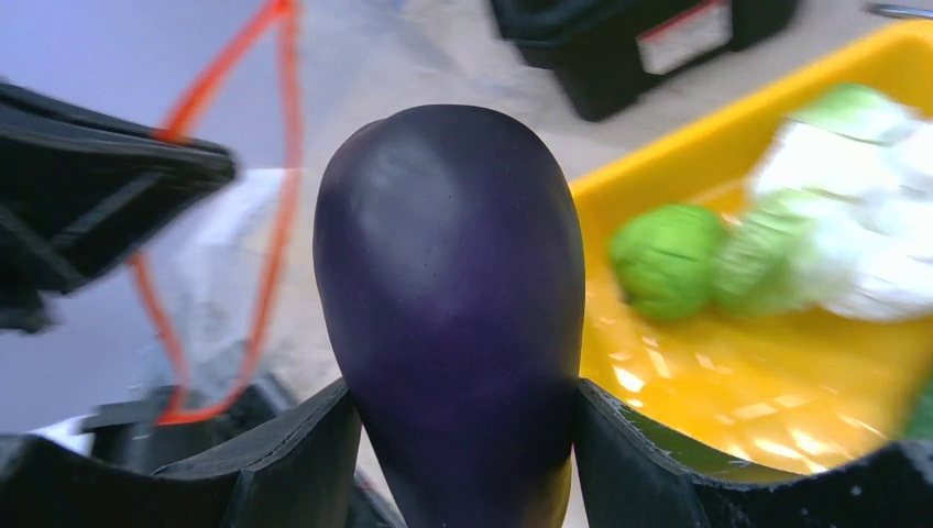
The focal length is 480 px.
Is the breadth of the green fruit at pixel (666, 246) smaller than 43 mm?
No
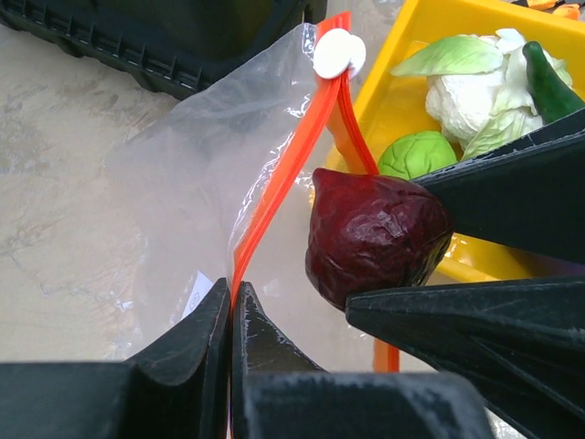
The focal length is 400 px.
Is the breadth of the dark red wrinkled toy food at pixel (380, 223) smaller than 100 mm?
Yes
